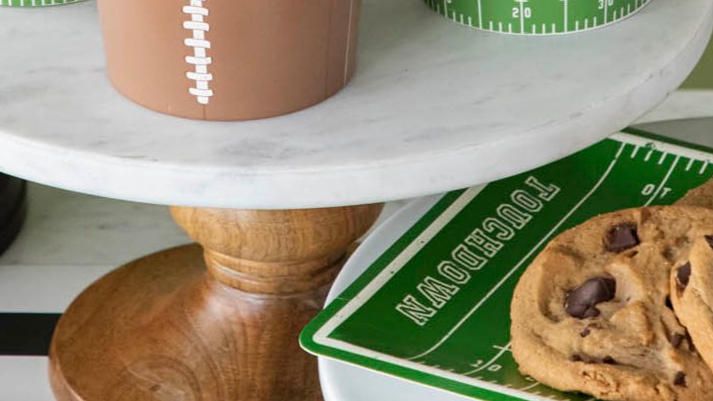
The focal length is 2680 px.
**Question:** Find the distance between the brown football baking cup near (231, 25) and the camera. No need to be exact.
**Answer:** 70 cm

